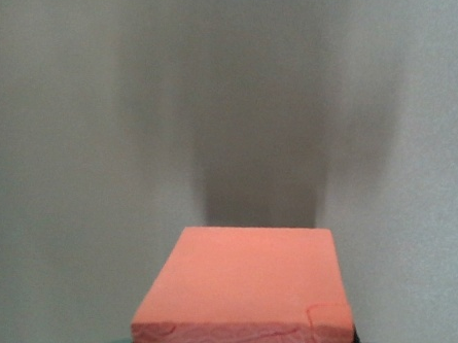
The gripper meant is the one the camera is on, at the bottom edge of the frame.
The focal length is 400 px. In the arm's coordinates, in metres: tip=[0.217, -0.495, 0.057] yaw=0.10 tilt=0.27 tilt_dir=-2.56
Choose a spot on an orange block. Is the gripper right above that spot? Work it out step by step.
Orange block: pixel (242, 324)
Where the gripper would land: (288, 268)
Gap right in the image ≈ 0.014 m, after correcting for the viewing angle (in raw pixels, the point is left of the landing spot)
Gap up in the image ≈ 0.036 m, after correcting for the viewing angle (in raw pixels, the point is below the landing spot)
Image right, in the arm's axes = (cos(yaw), sin(yaw)) = (cos(0.10), sin(0.10)) = (0.995, 0.100)
Image up, in the arm's axes = (-sin(yaw), cos(yaw)) = (-0.100, 0.995)
Move = gap right * image right + gap up * image up = 0.014 * (0.995, 0.100) + 0.036 * (-0.100, 0.995) = (0.010, 0.037) m
New position = tip + move = (0.217, -0.495) + (0.010, 0.037) = (0.227, -0.458) m
Distance to move = sqrt(0.010^2 + 0.037^2) = 0.038 m
Lined up (within 0.02 m)? 0.038 >= 0.02, so no
